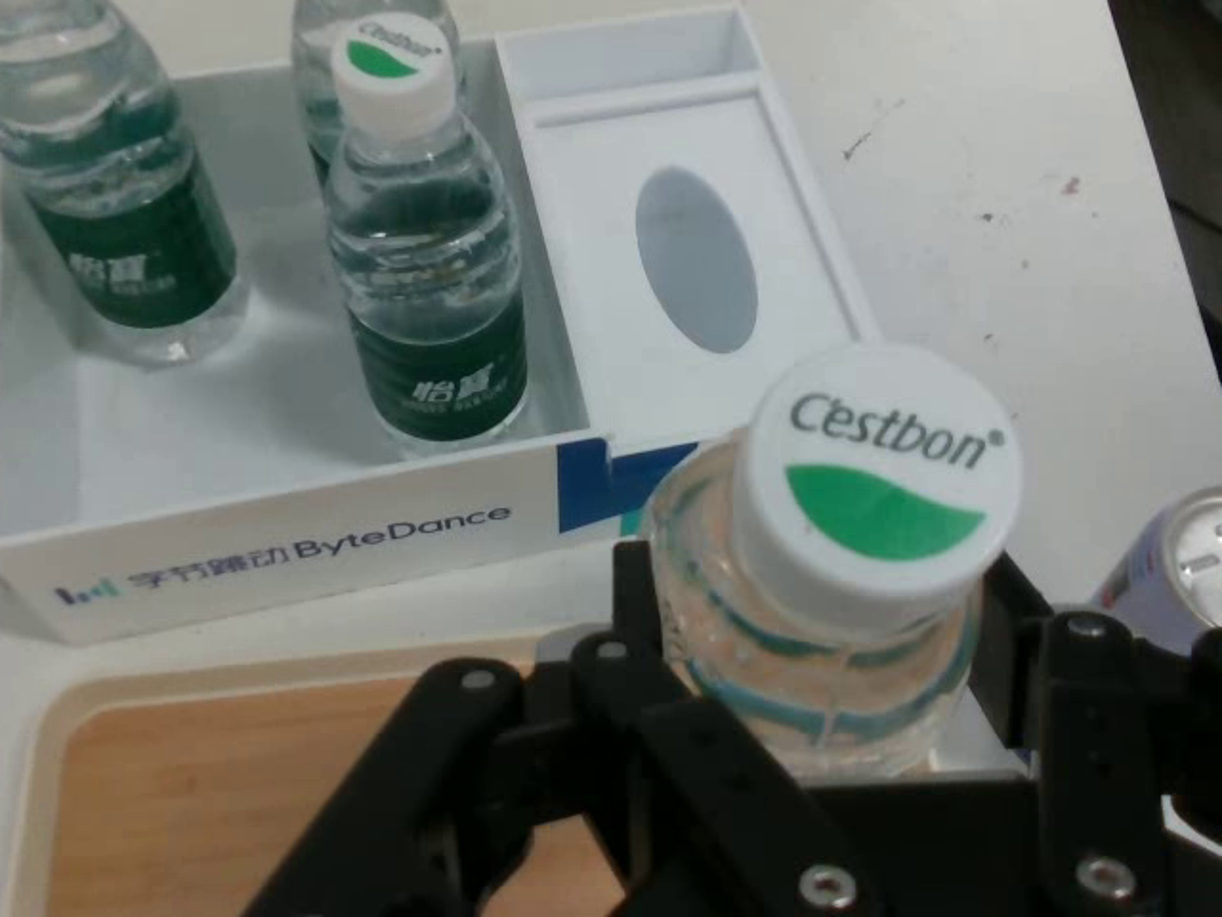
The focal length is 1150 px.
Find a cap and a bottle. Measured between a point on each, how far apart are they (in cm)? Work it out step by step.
Cap: pixel (881, 463), depth ≈ 14.3 cm
Bottle: pixel (96, 138), depth ≈ 36.5 cm
Gap across the image ≈ 21.9 cm
Depth gap = 36.5 − 14.3 = 22.2 cm
Distance = √(gap across the image² + depth gap²) = √(21.9² + 22.2²) = 31.2 cm
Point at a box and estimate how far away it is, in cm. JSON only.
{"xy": [646, 300], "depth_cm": 41.3}
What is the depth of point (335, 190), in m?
0.34
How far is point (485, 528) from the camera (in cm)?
40.8
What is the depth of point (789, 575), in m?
0.14
